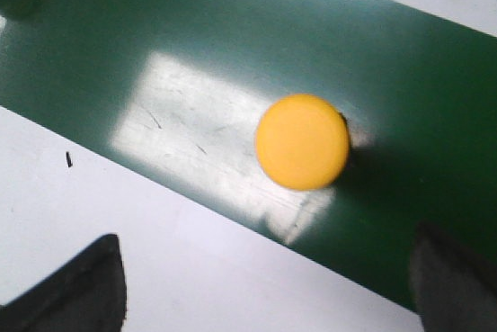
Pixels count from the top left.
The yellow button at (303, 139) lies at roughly 14.5 centimeters from the camera.
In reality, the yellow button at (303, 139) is 3.1 centimeters wide.
